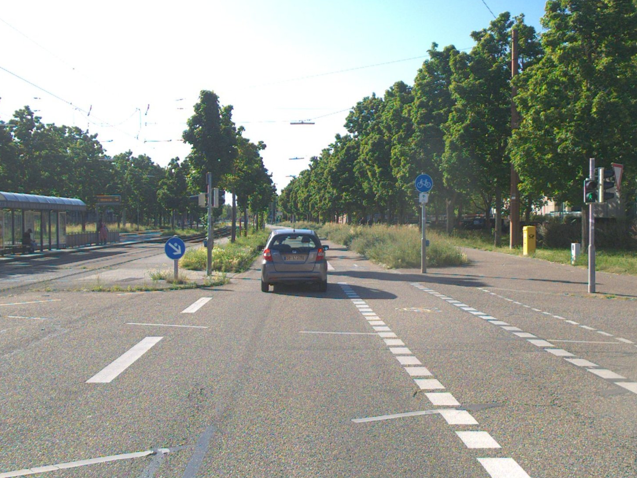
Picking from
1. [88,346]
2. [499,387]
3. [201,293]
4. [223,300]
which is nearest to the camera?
[499,387]

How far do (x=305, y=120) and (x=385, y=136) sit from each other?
14.4m

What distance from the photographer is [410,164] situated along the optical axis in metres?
49.4

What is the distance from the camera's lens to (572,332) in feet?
35.7

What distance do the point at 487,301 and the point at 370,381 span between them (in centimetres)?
892

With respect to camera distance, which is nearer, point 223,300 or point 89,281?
point 223,300

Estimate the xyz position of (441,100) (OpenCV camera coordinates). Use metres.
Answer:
(8.42, -9.04, 48.50)

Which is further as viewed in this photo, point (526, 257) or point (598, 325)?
point (526, 257)

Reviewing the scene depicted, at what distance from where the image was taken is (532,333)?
35.0 ft

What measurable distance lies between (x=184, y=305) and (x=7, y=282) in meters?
8.85

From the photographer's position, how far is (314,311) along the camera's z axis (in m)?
13.5

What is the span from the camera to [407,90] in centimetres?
6204

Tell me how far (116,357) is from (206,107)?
2097cm

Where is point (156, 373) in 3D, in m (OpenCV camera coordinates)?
(-1.79, 1.41, 7.88)

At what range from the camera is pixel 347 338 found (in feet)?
33.7

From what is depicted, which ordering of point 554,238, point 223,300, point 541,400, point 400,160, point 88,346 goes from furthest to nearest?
point 400,160 → point 554,238 → point 223,300 → point 88,346 → point 541,400

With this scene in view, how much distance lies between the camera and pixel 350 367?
8.22 meters

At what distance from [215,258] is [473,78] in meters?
19.5

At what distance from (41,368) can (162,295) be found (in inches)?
341

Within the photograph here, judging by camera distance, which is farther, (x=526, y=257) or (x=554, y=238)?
(x=554, y=238)

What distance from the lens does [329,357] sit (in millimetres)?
8816

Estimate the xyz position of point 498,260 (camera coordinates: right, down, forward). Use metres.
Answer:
(7.22, 0.81, 28.49)

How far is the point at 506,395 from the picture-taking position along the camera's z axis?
6726 mm
